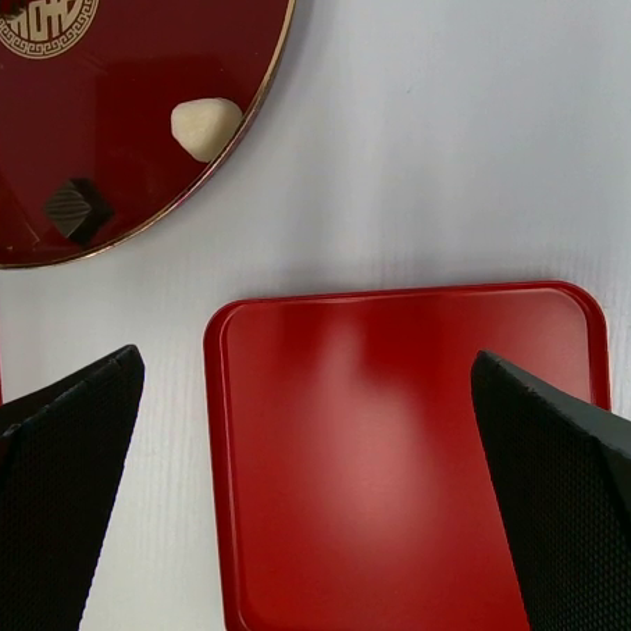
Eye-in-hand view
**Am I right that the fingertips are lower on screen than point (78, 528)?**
No.

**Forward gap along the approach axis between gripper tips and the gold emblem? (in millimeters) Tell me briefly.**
218 millimetres forward.

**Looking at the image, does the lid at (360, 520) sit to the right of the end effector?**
Yes

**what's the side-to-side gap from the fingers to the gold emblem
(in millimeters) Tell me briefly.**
Probably 138 millimetres to the left.

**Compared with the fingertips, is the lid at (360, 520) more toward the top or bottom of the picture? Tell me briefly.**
The lid at (360, 520) is closer to the bottom edge than the fingertips.

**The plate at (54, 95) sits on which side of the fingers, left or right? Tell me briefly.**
Left, judging by the image.

